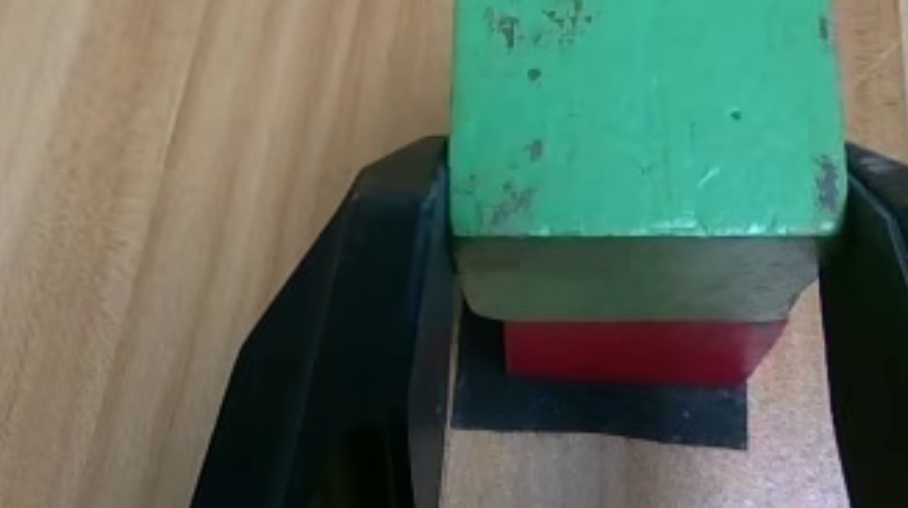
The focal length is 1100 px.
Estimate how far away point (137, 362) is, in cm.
18.4
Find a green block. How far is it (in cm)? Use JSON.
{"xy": [645, 95], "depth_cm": 11.0}
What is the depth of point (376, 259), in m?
0.093
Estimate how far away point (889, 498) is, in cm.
9.1
